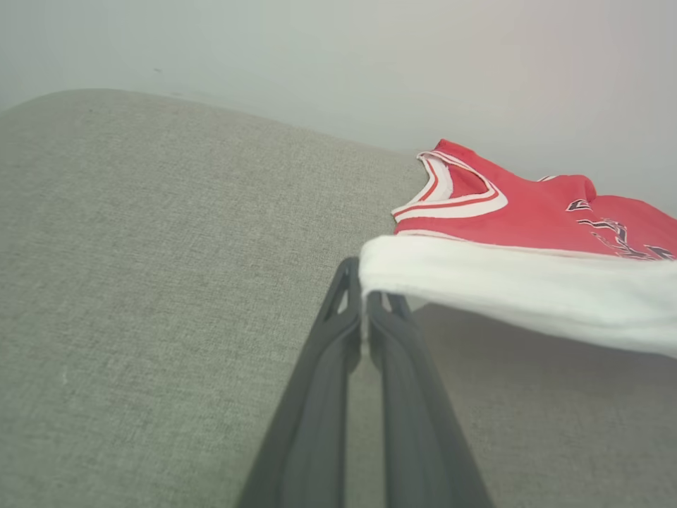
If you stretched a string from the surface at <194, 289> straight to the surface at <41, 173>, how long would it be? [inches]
5.9
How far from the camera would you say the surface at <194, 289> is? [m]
0.193
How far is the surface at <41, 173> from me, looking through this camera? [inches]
9.6
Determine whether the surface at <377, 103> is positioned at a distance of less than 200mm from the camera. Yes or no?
no
